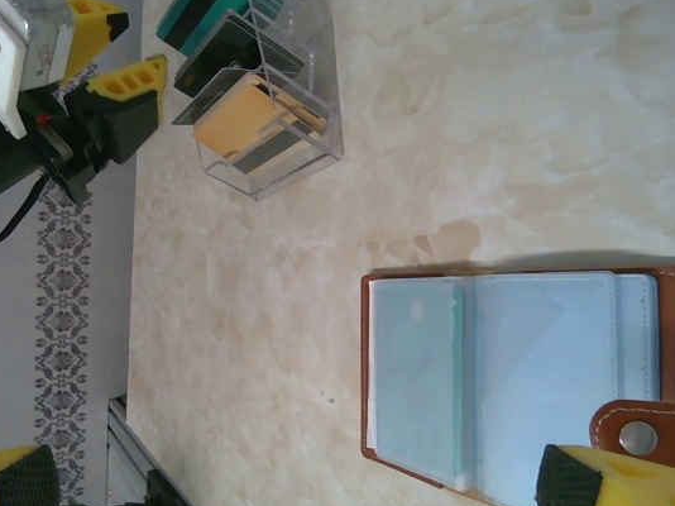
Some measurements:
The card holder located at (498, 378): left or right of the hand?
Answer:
right
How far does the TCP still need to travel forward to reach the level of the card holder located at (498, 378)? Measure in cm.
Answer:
9.9 centimeters
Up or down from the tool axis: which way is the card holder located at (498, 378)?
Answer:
down
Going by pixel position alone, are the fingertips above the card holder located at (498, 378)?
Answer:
no
